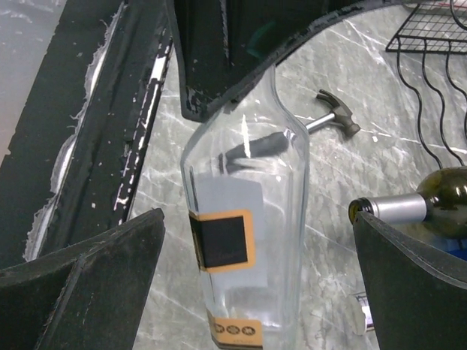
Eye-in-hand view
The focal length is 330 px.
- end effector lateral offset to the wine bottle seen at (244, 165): left 7 millimetres
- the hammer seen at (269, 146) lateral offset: right 5 millimetres
